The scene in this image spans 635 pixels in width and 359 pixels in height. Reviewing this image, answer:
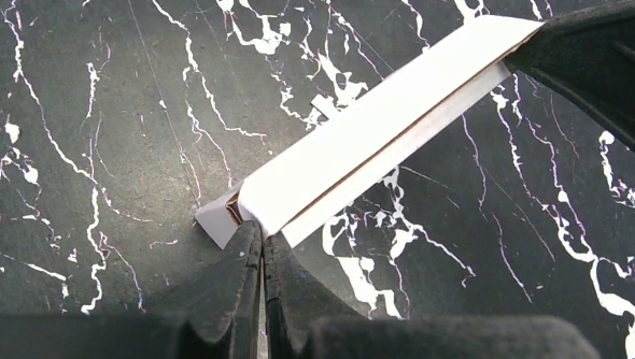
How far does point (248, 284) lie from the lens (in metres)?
0.10

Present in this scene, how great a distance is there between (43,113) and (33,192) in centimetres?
3.8

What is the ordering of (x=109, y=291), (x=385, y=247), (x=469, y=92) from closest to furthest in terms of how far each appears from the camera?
(x=469, y=92), (x=109, y=291), (x=385, y=247)

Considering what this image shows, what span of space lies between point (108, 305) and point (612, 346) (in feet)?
0.93

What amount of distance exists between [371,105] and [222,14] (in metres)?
0.12

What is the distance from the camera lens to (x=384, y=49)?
0.27 metres

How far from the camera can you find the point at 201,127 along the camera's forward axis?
0.23 meters

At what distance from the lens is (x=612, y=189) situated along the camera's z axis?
1.011 ft

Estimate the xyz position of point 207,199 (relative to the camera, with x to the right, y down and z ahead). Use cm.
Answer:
(-5.4, 1.0, 22.3)

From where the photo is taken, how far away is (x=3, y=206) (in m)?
0.19

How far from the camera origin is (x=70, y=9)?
215 millimetres

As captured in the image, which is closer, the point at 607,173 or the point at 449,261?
the point at 449,261

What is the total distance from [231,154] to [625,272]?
0.817 feet

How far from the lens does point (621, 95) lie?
166mm

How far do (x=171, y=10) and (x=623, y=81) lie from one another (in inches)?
7.72

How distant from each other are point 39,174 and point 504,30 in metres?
0.20

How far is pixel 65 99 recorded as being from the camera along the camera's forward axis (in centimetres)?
20.8

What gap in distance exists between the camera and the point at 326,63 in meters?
0.26

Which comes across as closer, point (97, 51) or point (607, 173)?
point (97, 51)

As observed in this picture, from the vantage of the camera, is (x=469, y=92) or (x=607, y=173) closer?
(x=469, y=92)

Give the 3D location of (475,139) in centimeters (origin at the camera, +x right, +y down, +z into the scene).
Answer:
(9.0, -2.3, 28.0)

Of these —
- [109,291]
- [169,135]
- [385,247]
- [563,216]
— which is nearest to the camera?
[109,291]

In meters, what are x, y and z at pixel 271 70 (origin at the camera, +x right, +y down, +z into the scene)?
(-0.025, -0.058, 0.245)
